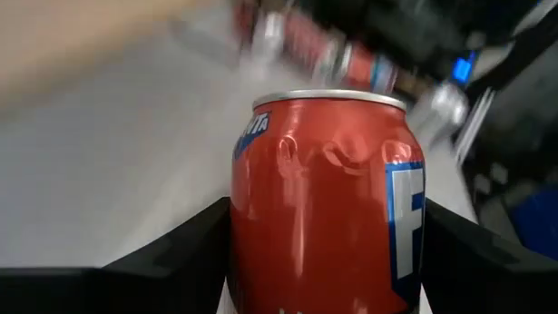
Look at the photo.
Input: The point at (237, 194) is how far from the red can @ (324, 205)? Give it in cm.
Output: Estimated: 2.7 centimeters.
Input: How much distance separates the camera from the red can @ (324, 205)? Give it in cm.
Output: Somewhere near 7.3 centimeters.
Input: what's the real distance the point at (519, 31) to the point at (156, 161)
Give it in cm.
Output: I get 66.3 centimeters.
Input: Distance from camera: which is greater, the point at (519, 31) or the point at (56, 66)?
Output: It would be the point at (519, 31).
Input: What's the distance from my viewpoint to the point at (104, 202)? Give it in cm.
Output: About 24.3 centimeters.
